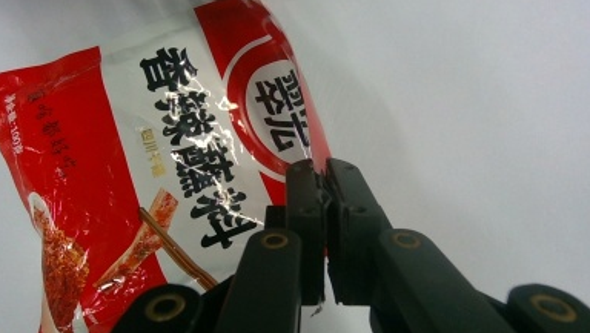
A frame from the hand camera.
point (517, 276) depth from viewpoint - 16.0 cm
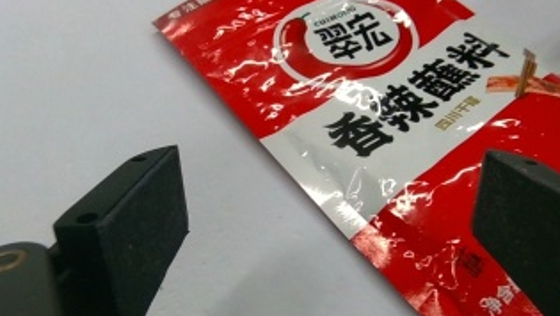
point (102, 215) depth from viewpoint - 7.3 cm
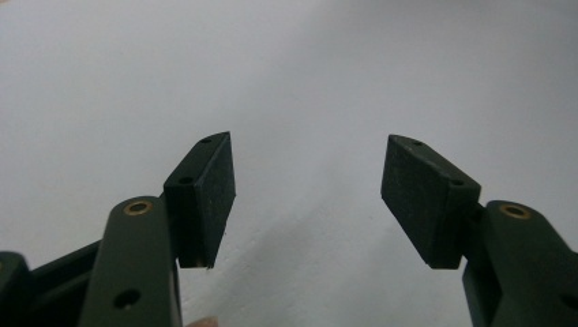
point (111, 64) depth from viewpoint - 21.6 cm
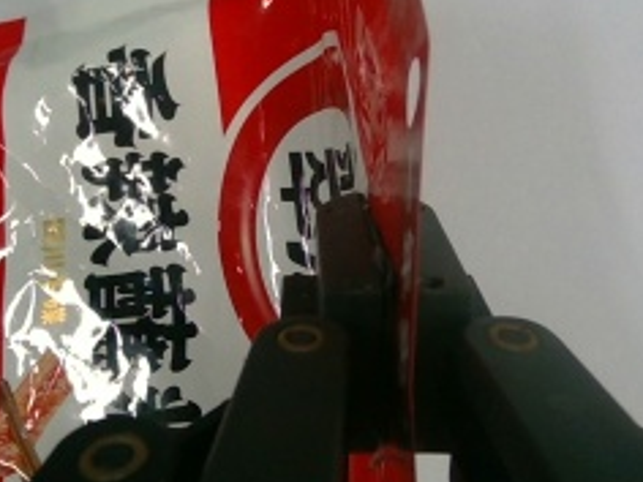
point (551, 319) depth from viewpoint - 17.5 cm
